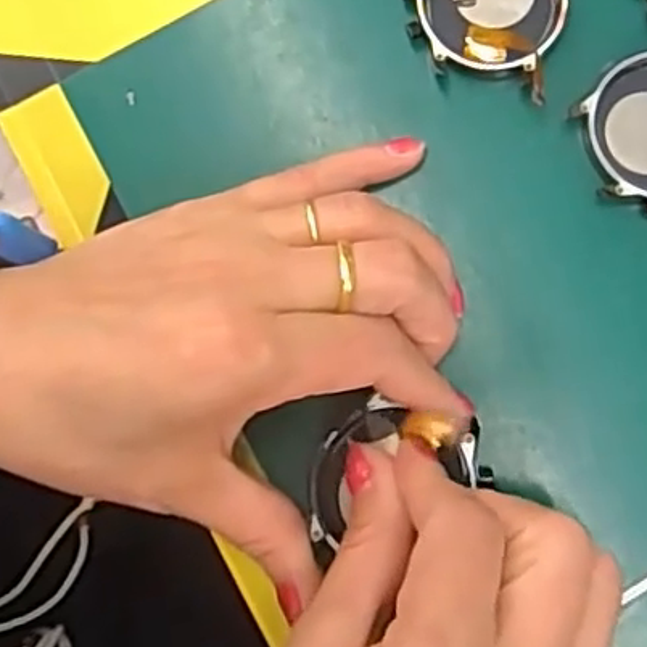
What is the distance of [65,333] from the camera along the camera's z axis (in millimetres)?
229

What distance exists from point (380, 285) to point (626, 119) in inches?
3.67

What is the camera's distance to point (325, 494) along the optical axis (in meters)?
0.261

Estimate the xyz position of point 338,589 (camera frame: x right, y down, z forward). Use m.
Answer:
(0.005, 0.062, 0.229)

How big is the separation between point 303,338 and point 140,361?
0.123ft

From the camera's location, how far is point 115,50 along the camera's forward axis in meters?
0.285

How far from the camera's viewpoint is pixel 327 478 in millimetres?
262

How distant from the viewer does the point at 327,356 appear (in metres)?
0.231

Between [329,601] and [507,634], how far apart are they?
0.145 feet

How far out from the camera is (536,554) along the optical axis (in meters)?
0.215

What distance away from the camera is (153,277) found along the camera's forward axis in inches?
9.24

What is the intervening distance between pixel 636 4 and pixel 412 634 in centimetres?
18.6

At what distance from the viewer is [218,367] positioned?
8.65 inches

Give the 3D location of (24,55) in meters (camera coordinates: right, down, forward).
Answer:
(-0.089, -0.082, 0.287)

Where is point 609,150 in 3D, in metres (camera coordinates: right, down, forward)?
(0.084, -0.051, 0.260)

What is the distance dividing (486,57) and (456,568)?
143 mm

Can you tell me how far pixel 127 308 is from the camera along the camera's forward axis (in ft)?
0.754
